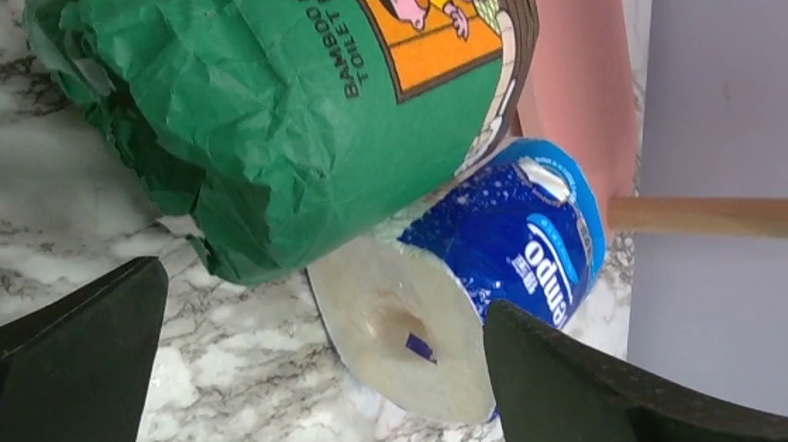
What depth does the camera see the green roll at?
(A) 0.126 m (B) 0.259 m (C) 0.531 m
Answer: A
